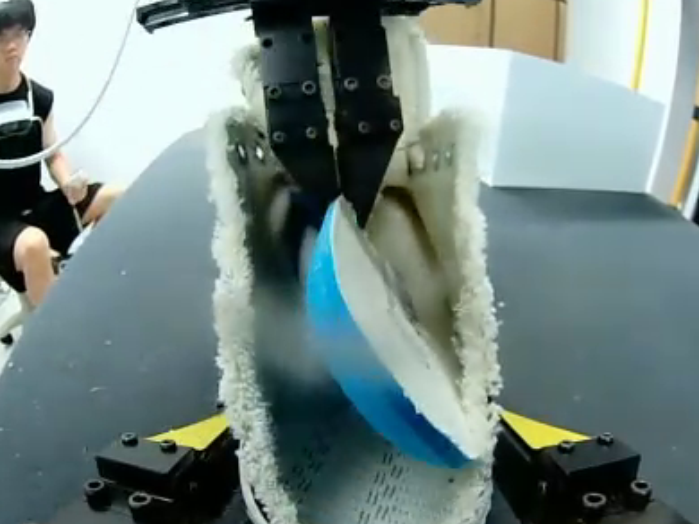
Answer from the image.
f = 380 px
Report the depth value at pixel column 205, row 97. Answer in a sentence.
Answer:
The distance from the camera to pixel column 205, row 97 is 52.4 in.
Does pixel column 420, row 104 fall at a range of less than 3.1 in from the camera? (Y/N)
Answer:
N
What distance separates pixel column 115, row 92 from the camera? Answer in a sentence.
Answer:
The distance from the camera to pixel column 115, row 92 is 48.5 in.
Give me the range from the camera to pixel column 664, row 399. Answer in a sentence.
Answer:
Measured from the camera, pixel column 664, row 399 is 5.1 in away.
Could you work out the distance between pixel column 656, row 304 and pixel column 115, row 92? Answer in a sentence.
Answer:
Going straight from pixel column 656, row 304 to pixel column 115, row 92 covers 68.2 in.
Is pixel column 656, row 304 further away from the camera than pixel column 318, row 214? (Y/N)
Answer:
Y
